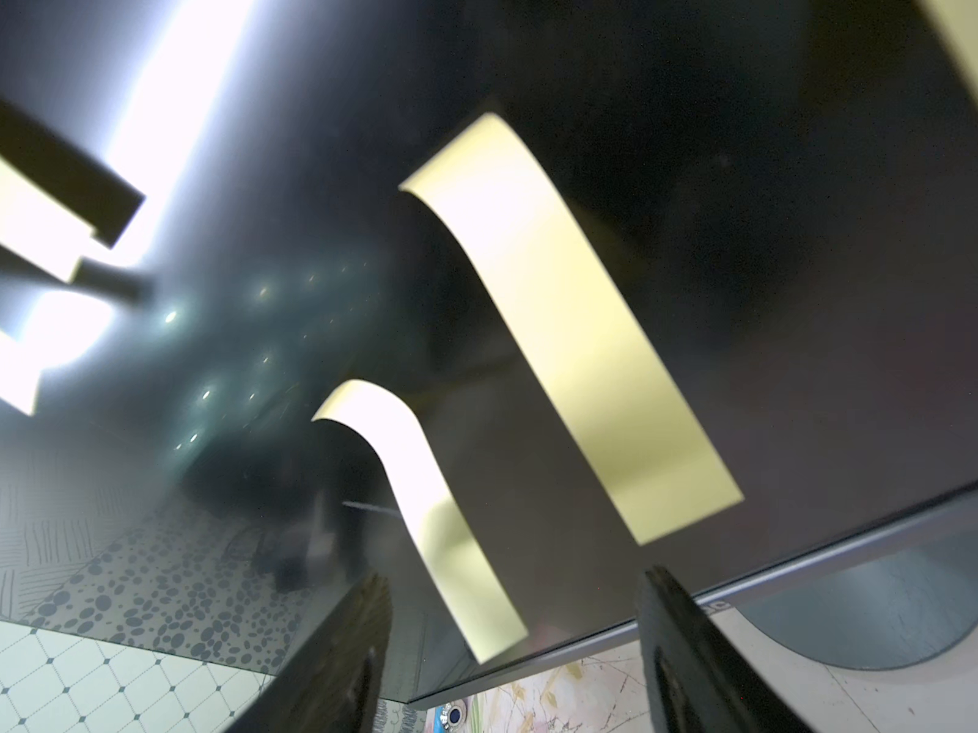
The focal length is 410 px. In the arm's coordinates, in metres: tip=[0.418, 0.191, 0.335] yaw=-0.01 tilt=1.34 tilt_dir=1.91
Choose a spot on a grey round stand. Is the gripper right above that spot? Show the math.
Grey round stand: at (895, 609)
Going straight down, the gripper lands at: (970, 677)
Gap right in the picture ≈ -0.015 m
Gap up in the picture ≈ 0.033 m
Picture right, in the arm's axes = (cos(yaw), sin(yaw)) = (cos(-0.01), sin(-0.01)) = (1.000, -0.010)
Picture up, in the arm's axes = (-sin(yaw), cos(yaw)) = (0.010, 1.000)
Move = gap right * picture right + gap up * picture up = -0.015 * (1.000, -0.010) + 0.033 * (0.010, 1.000) = (-0.015, 0.033) m
Target = tip + move = (0.418, 0.191) + (-0.015, 0.033) = (0.403, 0.224) m
Distance to move = sqrt((-0.015)^2 + 0.033^2) = 0.036 m
Lined up (within 0.02 m)? 0.036 >= 0.02, so no
